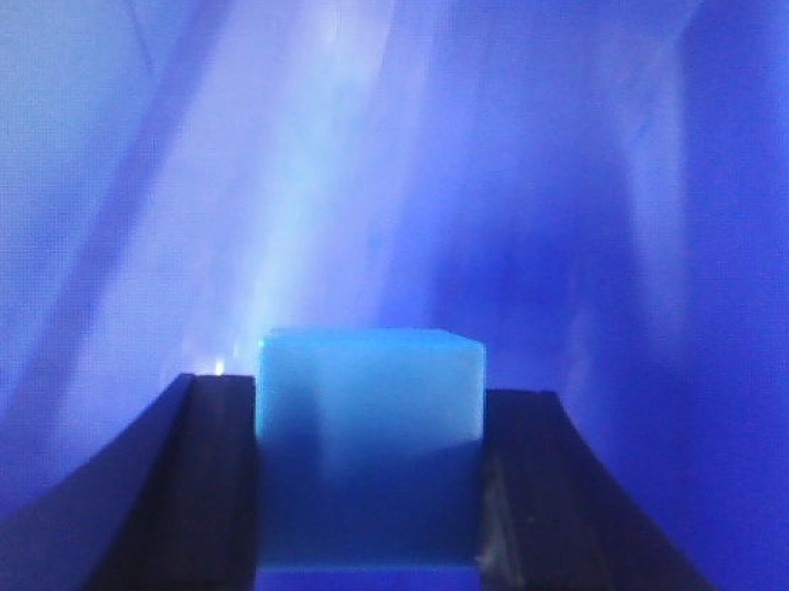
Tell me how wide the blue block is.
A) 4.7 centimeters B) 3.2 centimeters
B) 3.2 centimeters
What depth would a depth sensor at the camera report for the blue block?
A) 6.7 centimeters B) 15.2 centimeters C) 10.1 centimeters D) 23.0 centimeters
C) 10.1 centimeters
